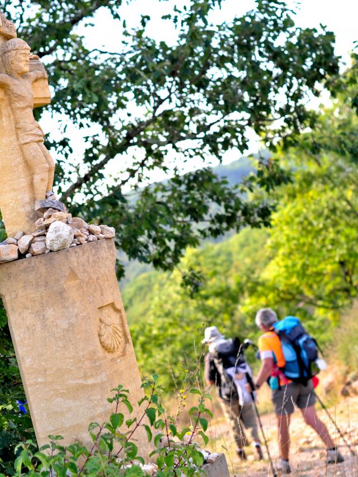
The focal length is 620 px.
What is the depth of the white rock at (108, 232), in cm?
426.6
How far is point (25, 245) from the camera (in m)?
3.936
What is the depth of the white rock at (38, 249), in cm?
391.8
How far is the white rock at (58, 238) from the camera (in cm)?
390.4
